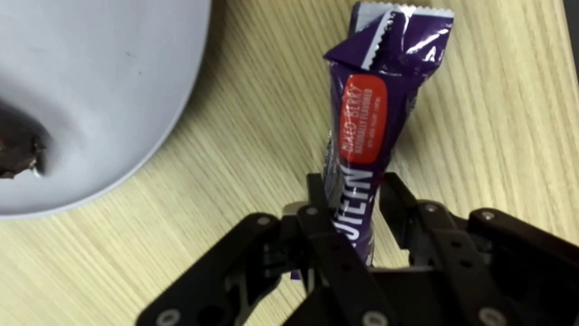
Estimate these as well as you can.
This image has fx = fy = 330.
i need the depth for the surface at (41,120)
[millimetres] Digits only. 173
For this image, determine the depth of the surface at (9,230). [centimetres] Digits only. 20.7
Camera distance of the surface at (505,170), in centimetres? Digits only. 17.7
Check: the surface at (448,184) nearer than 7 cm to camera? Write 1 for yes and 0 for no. 0
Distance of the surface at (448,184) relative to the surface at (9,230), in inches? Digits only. 10.5
